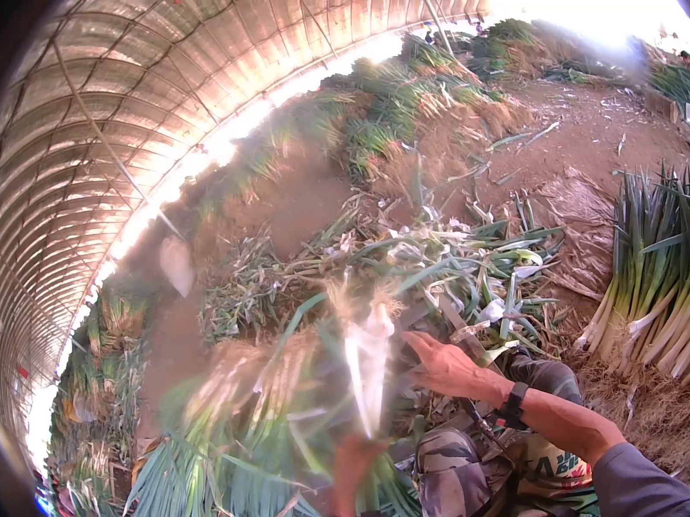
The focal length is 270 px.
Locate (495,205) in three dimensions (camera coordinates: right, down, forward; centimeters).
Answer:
(74.7, -27.8, 116.4)

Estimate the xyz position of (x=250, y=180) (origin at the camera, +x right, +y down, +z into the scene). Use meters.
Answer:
(-0.904, -0.737, 2.331)

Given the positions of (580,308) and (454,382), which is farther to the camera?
(580,308)

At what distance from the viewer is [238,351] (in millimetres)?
843

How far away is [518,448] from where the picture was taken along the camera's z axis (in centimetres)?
33.3

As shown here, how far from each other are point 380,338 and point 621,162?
60.97 inches

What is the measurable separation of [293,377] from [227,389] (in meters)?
0.233

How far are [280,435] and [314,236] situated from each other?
4.086 feet

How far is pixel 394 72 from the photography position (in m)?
1.741

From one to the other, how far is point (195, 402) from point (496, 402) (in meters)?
0.823

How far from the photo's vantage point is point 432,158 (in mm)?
1457

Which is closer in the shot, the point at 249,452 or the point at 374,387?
the point at 374,387

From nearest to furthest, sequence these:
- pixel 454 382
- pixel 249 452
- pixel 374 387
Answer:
1. pixel 454 382
2. pixel 374 387
3. pixel 249 452

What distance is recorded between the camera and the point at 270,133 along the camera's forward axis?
2.238 m

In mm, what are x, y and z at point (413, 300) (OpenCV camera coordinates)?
(222, 136, 846)

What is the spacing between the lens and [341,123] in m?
2.154

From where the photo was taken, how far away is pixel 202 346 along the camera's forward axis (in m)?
1.693

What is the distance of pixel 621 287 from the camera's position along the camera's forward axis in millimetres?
492

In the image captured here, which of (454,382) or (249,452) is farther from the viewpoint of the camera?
(249,452)

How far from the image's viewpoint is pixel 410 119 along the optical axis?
63.33 inches

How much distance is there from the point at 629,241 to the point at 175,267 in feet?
10.759

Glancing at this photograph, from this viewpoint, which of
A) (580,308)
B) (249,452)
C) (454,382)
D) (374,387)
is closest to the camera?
(454,382)

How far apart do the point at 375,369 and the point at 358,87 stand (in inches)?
96.04
